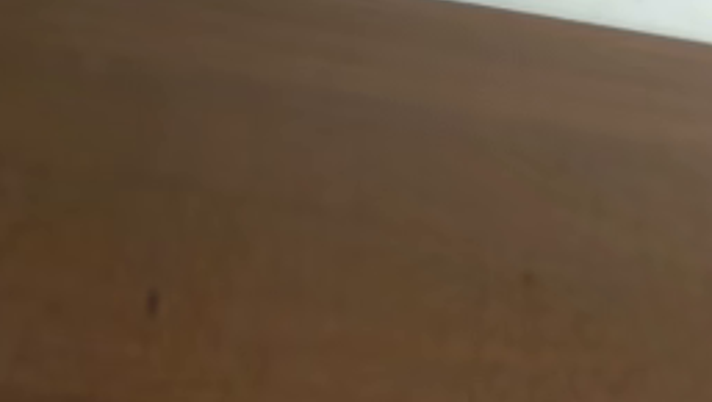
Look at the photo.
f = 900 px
Pixel (691, 164) sits deeper in the scene than pixel (112, 367), by 16 centimeters.
Between pixel (275, 40) and pixel (275, 328), the greater distance from the camera belongs to pixel (275, 40).
Pixel (112, 367) lies at a distance from pixel (275, 40) of about 26 centimeters.
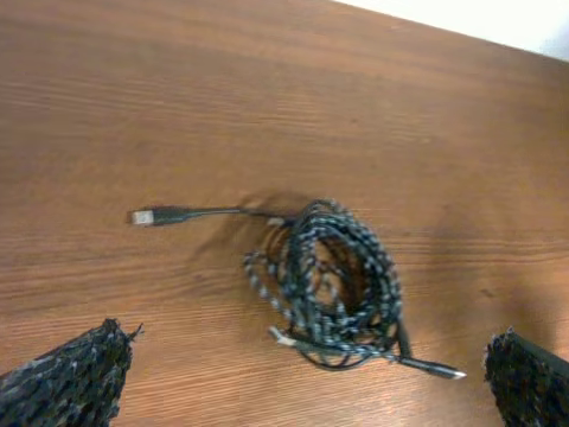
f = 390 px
Pixel (477, 346) sits deeper in the scene than pixel (20, 355), by 11 centimeters.
Between pixel (55, 103) and pixel (509, 38), the greater distance from the camera belongs to pixel (509, 38).
Pixel (20, 355) lies at a distance from pixel (161, 58) of about 30 centimeters.
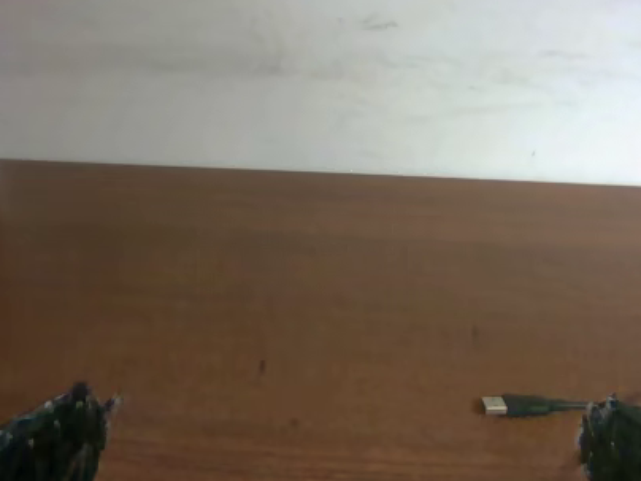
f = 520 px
Pixel (111, 151) sits deeper in the scene than pixel (54, 450), by 59 centimeters.
Between pixel (37, 27) and pixel (57, 248), the greater distance from the camera belongs to pixel (37, 27).
Pixel (111, 151) lies at a distance from pixel (552, 143) of about 54 centimeters.
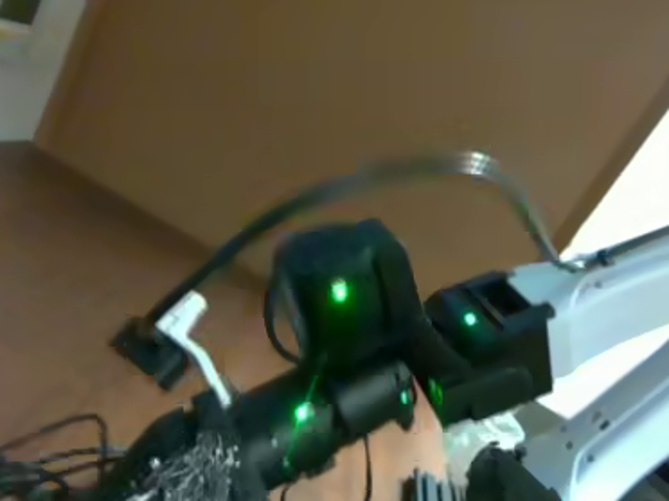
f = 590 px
Pixel (445, 200) sits deeper in the scene than pixel (349, 395), by 60 centimeters.
Between pixel (630, 421) and pixel (166, 108), the greater distance from the camera belongs to pixel (166, 108).
Pixel (630, 421) lies at a distance from pixel (418, 182) of about 57 centimeters.
